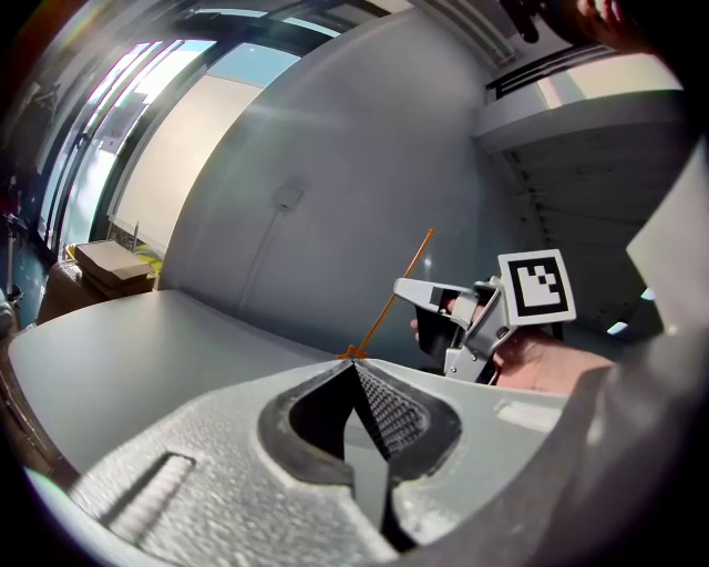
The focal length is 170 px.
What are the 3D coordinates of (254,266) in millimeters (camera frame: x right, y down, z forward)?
(-385, -62, 580)

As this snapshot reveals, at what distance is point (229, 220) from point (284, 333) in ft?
1.63

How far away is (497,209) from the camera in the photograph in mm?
1064

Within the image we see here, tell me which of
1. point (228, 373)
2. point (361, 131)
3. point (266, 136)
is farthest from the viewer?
point (361, 131)

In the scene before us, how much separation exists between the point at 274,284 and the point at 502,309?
669 mm

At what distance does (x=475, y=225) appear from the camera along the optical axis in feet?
3.18

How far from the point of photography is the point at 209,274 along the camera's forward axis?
0.52 m

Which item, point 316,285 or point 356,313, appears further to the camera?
point 356,313

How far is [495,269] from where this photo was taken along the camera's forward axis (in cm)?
116.6

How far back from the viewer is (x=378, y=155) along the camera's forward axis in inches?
26.09

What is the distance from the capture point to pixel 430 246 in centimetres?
84.4

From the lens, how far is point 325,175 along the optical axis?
0.61 meters

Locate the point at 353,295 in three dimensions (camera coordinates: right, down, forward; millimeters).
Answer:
(-7, 57, 740)

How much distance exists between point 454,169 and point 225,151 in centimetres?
118.9

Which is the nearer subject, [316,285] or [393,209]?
[316,285]

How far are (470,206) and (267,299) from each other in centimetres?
127.8

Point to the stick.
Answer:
[382,315]

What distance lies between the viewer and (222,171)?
0.46 m
